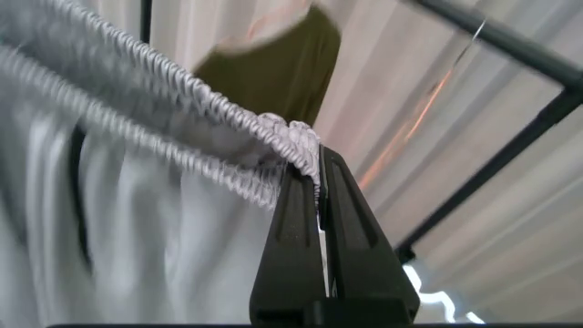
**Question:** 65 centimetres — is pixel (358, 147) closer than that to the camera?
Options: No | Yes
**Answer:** No

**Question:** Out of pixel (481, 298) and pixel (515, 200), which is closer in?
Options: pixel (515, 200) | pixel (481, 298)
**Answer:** pixel (515, 200)

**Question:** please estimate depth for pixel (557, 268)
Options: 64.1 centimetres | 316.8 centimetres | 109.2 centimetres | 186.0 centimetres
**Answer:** 109.2 centimetres

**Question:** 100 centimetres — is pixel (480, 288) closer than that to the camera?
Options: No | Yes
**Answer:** No

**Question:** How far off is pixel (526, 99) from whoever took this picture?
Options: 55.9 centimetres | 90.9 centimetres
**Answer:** 90.9 centimetres

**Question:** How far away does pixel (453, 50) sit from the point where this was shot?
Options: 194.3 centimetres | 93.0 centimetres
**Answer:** 93.0 centimetres

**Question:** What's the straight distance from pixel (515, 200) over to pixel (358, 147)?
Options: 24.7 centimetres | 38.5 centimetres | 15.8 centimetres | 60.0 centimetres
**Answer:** 60.0 centimetres

